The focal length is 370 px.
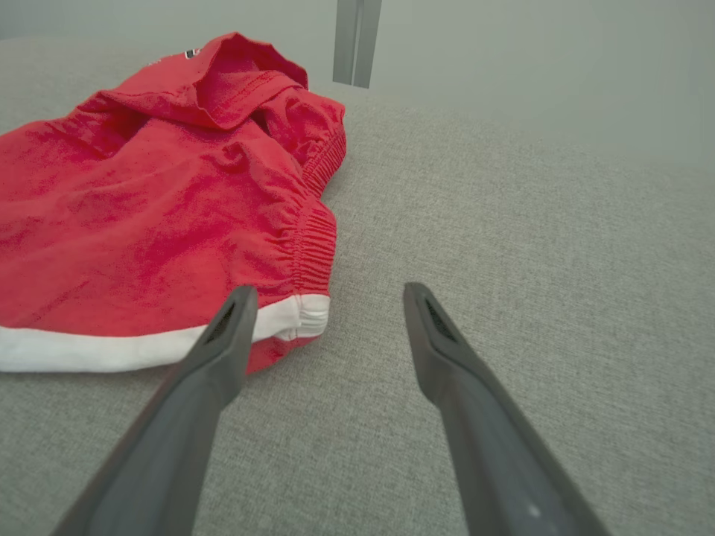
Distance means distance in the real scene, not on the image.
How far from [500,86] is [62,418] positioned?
0.755m

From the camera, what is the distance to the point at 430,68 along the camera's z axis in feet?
2.225

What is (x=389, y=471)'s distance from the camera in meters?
0.145

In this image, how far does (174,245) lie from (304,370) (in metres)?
0.084

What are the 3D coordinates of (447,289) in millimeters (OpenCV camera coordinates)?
(48, 12, 203)

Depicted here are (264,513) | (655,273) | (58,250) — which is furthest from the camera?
(655,273)

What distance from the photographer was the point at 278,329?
13.8cm

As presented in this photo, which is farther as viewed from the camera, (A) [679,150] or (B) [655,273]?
(A) [679,150]

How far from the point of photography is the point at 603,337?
19.8 cm

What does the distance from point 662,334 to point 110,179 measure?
1.028ft

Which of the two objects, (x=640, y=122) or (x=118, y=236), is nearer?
(x=118, y=236)

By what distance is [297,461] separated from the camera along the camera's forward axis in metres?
0.143

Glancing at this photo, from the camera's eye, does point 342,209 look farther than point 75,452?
Yes

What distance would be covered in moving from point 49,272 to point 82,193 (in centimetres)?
4.8

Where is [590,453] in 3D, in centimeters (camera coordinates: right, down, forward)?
(9.5, 7.6, 15.9)

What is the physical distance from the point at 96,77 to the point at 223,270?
0.330 meters

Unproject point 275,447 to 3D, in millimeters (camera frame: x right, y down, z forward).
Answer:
(-33, 72, 145)

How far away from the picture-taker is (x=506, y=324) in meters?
0.194

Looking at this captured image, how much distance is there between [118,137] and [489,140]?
29.7 centimetres

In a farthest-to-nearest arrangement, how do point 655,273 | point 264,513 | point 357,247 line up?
point 655,273 > point 357,247 > point 264,513

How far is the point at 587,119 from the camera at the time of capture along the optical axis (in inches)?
26.51

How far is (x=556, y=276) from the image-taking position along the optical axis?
0.725ft

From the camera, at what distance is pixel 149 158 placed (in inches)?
7.93
